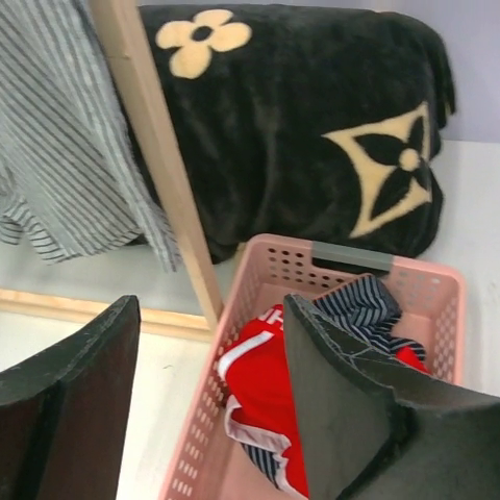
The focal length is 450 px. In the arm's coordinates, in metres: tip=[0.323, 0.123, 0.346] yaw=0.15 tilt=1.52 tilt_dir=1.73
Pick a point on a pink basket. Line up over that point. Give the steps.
Pink basket: at (211, 473)
Spot straight below the gripper: (265, 475)
Gap right in the image ≈ -0.051 m
Gap up in the image ≈ 0.006 m
Image right, in the arm's axes = (cos(yaw), sin(yaw)) = (cos(0.15), sin(0.15)) = (0.989, 0.149)
Image up, in the arm's axes = (-sin(yaw), cos(yaw)) = (-0.149, 0.989)
Move = gap right · image right + gap up · image up = -0.051 · (0.989, 0.149) + 0.006 · (-0.149, 0.989) = (-0.051, -0.002) m
Target = tip + move = (0.323, 0.123) + (-0.051, -0.002) = (0.272, 0.121) m
Distance to move = √((-0.051)² + (-0.002)²) = 0.051 m
Lined up before moving (within 0.02 m)? 0.051 ≥ 0.02, so no
